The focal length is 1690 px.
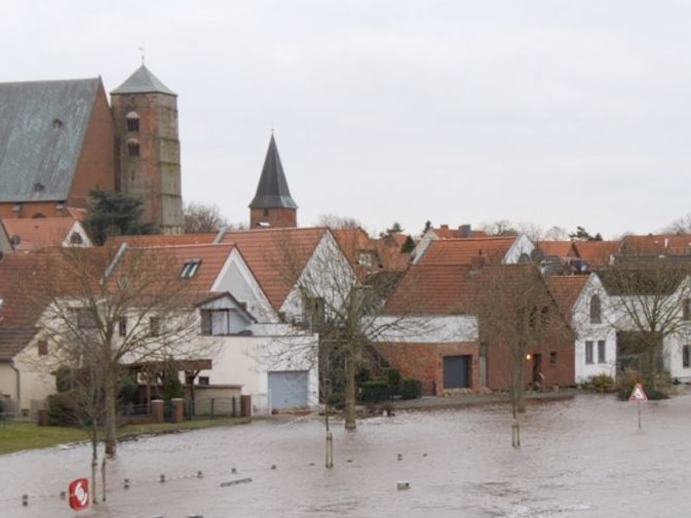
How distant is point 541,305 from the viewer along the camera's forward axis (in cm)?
7105

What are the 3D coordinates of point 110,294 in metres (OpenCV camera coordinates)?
(-6.73, 1.04, 48.40)

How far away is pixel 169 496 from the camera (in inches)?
1529

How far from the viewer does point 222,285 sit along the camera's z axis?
63754 mm

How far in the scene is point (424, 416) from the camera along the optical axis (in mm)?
61646

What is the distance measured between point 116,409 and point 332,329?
10945 millimetres

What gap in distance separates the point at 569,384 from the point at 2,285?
26.3m

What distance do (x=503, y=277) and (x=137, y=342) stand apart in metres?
23.1

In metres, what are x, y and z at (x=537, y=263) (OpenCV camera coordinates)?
(8.49, 0.21, 74.93)

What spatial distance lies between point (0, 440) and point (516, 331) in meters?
19.2

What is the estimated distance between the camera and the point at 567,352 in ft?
248

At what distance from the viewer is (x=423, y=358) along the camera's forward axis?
6932 cm

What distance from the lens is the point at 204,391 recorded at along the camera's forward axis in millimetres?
61156

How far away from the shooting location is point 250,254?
2673 inches

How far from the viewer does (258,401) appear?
203 ft

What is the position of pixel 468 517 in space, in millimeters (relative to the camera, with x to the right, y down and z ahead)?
(2548, 5353, 34669)
